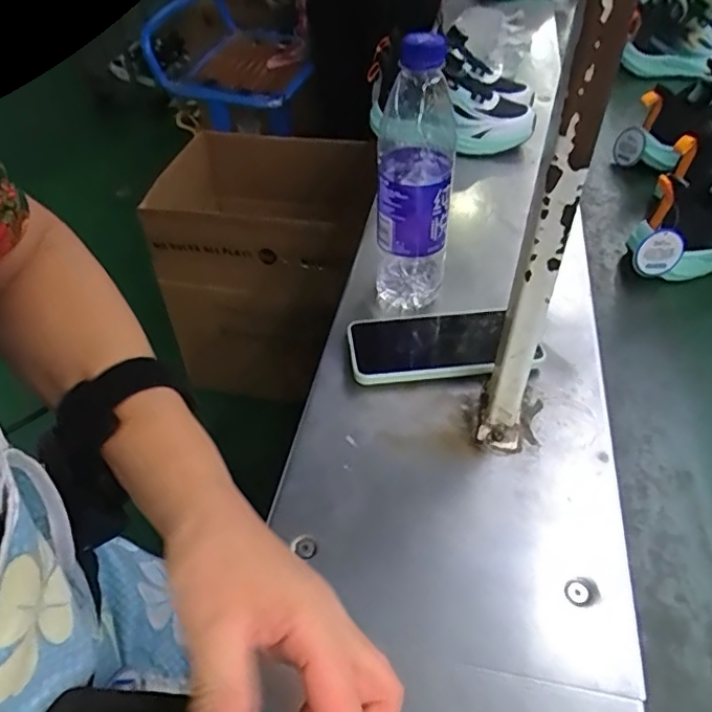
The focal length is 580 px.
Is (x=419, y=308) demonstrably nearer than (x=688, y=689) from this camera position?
No

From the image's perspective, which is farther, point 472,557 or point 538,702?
point 472,557

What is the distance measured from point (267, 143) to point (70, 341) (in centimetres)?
105.2

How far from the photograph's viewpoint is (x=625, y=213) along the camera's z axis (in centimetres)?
69.6

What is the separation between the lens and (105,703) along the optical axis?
0.811ft

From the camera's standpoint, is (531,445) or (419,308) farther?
(419,308)

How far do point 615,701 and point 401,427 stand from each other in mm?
218

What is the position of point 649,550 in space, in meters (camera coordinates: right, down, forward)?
(0.203, 0.134, 0.404)

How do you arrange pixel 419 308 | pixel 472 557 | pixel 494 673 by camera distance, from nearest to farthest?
pixel 494 673 → pixel 472 557 → pixel 419 308

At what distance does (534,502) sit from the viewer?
0.41m

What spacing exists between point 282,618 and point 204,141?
1.26m

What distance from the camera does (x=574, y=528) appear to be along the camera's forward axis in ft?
1.29

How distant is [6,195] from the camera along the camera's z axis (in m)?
0.28

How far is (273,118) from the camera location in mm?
1615

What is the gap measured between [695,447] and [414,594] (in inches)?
10.49

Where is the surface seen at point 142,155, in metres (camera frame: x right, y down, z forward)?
(-0.841, -0.791, 2.308)

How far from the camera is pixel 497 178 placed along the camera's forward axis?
28.49 inches

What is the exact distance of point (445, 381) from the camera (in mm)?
486

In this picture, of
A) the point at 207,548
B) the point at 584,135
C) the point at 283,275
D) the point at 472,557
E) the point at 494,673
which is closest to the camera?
the point at 207,548

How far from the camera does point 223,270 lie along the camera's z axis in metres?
1.10

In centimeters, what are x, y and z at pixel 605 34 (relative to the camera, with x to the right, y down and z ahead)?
(10.7, -13.8, 25.1)

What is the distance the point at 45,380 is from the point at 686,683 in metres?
0.40

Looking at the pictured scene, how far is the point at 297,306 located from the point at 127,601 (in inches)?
31.28
